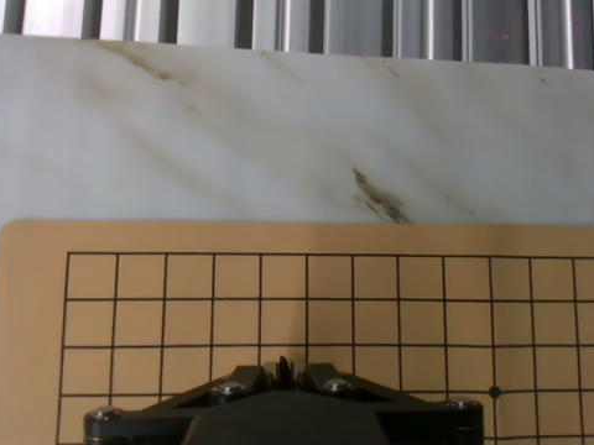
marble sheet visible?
yes
